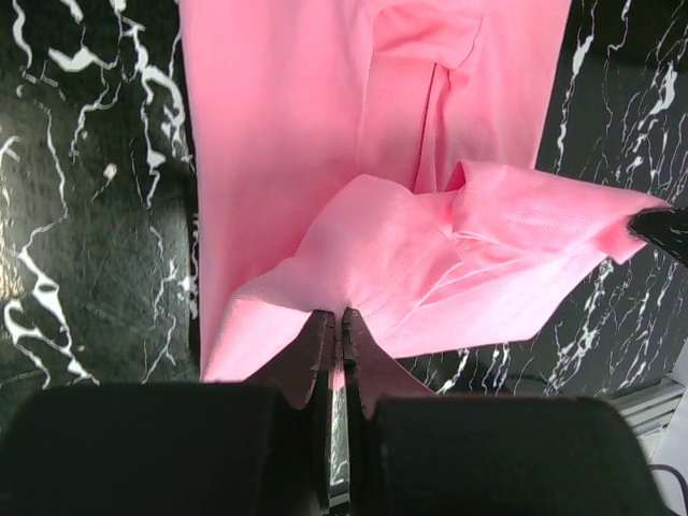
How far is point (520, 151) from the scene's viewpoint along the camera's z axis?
0.303m

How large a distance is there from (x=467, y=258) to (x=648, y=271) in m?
0.353

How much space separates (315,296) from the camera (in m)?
0.147

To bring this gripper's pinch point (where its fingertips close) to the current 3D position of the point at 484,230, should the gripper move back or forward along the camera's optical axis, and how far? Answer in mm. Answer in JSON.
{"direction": "forward", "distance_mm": 68}

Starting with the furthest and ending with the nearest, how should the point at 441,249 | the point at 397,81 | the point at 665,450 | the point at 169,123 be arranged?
the point at 397,81
the point at 169,123
the point at 441,249
the point at 665,450

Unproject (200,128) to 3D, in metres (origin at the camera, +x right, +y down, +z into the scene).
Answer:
(-0.070, -0.064, 0.201)

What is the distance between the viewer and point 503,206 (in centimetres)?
22.0

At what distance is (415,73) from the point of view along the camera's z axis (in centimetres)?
23.8

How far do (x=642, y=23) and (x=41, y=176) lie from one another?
0.416m

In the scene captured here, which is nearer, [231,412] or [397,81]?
[231,412]

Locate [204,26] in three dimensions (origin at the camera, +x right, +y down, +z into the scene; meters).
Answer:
(-0.063, -0.105, 0.184)

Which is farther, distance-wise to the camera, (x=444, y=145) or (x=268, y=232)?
(x=444, y=145)

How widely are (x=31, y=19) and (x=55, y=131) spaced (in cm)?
4.3

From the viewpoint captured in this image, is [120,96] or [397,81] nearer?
[120,96]

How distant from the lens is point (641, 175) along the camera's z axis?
393 millimetres

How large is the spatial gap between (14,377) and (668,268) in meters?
0.610

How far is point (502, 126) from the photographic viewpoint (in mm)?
285

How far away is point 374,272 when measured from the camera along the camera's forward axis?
0.155 metres

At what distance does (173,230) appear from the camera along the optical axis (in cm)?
22.0

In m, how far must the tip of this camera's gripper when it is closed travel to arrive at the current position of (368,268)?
0.020

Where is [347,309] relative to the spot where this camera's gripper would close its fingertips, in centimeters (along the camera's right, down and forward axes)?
(0.3, -0.3, -0.4)

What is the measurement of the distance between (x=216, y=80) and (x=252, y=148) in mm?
36

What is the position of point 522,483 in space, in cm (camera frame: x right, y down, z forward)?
(1.3, 1.6, 3.0)

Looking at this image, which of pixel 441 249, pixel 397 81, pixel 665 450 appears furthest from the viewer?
pixel 397 81

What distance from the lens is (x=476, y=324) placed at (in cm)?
27.7

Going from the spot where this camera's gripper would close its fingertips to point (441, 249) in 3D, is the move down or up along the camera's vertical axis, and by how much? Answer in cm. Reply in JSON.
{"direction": "up", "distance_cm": 2.4}

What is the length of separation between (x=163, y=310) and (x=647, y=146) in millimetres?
428
